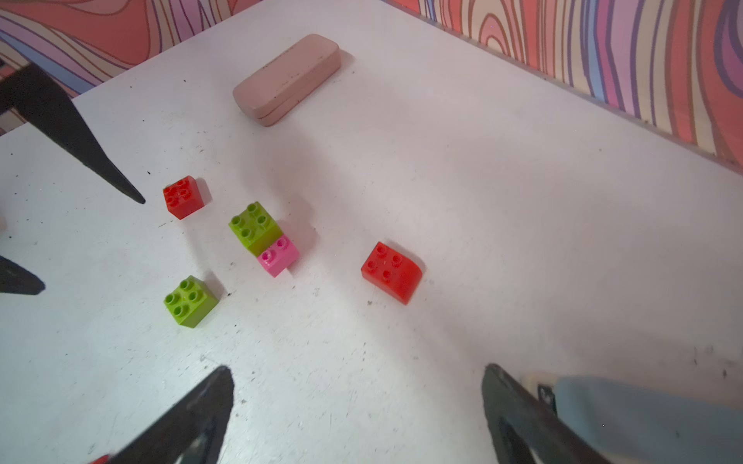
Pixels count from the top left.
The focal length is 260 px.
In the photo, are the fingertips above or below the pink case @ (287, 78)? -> below
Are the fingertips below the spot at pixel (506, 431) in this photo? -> no
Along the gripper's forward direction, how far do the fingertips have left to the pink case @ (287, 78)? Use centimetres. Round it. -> 35 cm
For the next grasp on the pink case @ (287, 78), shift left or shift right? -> left
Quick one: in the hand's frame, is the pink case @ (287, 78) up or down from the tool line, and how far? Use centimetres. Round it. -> up by 10 cm
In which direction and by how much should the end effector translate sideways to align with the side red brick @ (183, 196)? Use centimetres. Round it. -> left by 20 cm
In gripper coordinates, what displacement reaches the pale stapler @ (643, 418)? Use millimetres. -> right by 144 mm / down by 50 mm / forward by 17 mm
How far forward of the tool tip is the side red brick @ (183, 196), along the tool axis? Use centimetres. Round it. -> 22 cm
